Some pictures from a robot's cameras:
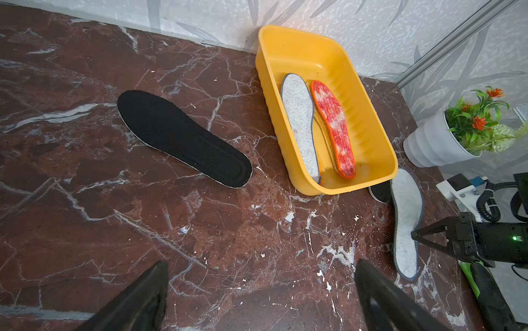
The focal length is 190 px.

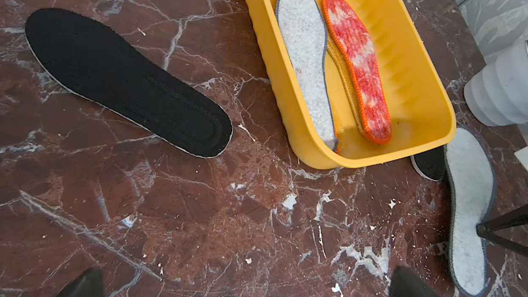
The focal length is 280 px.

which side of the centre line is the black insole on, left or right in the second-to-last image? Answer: Left.
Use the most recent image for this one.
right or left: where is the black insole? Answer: Left.
